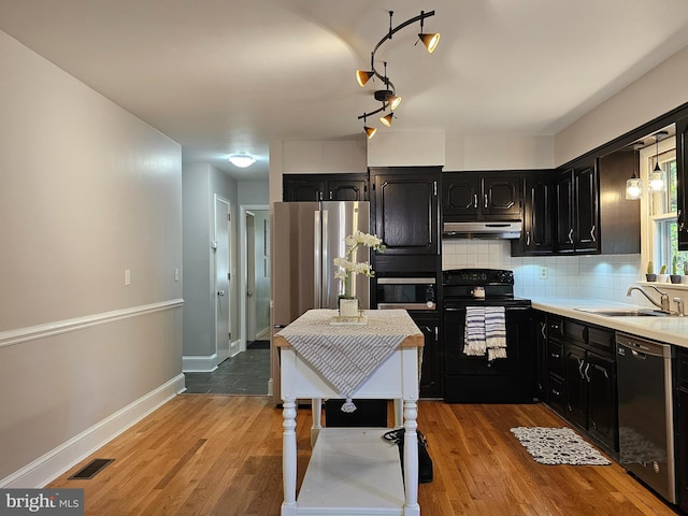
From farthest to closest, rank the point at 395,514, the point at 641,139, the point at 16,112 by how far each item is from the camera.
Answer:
the point at 641,139 → the point at 16,112 → the point at 395,514

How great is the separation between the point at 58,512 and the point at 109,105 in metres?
2.65

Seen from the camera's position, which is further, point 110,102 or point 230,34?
point 110,102

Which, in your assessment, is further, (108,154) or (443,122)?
(443,122)

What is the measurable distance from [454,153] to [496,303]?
151cm

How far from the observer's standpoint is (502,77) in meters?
3.14

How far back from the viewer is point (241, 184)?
22.7 feet

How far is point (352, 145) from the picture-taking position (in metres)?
4.71

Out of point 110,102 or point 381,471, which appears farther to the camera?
point 110,102

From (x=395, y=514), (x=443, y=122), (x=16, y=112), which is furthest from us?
(x=443, y=122)

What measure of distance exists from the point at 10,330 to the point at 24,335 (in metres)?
0.10

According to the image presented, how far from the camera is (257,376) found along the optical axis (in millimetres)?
5379

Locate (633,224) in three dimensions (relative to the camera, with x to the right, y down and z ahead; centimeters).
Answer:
(227, -27, 374)

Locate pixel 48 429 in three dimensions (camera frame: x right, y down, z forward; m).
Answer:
(-1.73, 1.00, 2.79)

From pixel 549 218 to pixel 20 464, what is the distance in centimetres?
446

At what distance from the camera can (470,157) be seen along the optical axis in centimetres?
466

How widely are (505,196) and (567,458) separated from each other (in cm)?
245

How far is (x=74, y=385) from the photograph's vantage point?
3047 mm

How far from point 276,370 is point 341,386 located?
7.76 feet

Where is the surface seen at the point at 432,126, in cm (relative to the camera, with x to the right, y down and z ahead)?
(79, -118, 427)

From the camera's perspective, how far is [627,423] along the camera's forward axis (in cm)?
276

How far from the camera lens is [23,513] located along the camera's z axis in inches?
91.2

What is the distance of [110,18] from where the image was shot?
234 cm
